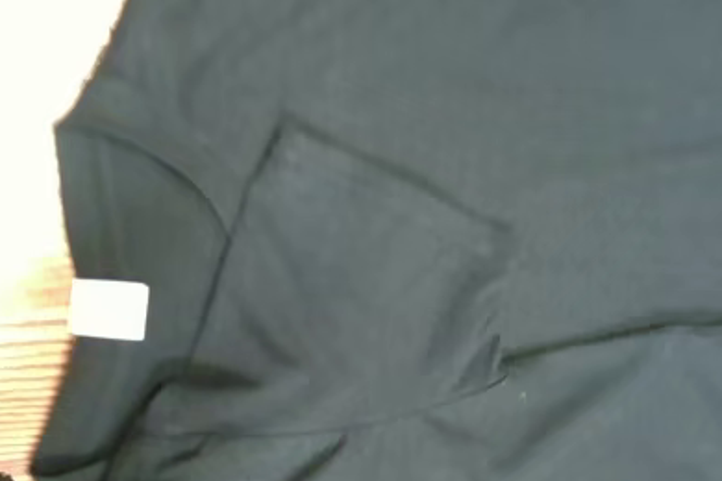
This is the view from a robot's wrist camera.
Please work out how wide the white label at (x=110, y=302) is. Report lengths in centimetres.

3.6

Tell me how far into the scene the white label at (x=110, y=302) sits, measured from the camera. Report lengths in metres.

0.301

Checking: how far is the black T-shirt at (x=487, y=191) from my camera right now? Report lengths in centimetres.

34.0

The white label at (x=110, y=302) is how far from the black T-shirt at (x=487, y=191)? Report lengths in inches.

8.4

